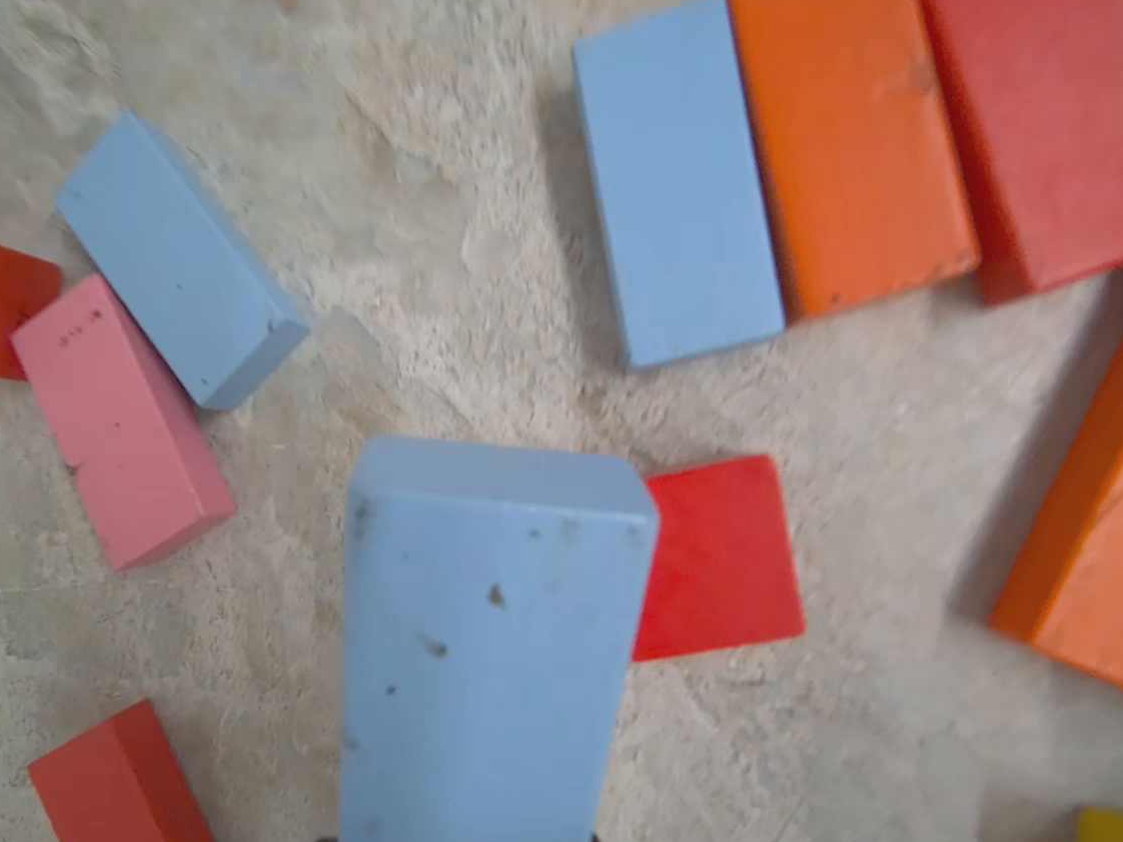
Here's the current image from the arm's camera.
The gripper is over the held blue brick @ (479,698) and must go to the pink block @ (121,423). Which way across the image should it move, right or left?
[a] right
[b] left
Answer: [b] left
Which way in the image would the red cube @ (719,558) need to slide to cover the held blue brick @ (479,698), left or right?
[a] left
[b] right
Answer: [a] left
Would lifting the orange brick @ (855,123) straight up in the picture leave it on the right side of the image?
[a] yes
[b] no
Answer: [a] yes
If you covered the half of the photo that doesn't show the orange brick @ (855,123), which half would stay visible, left or right?
[a] left
[b] right
Answer: [b] right
In a depth map from this camera where larger values mean farther, would the held blue brick @ (479,698) have a larger value than the orange brick @ (855,123)?
[a] yes
[b] no
Answer: [b] no
With +z pointing forward from the camera, does the held blue brick @ (479,698) have the greater z coordinate compared with the loose blue brick @ (178,258)?
[a] yes
[b] no
Answer: [b] no
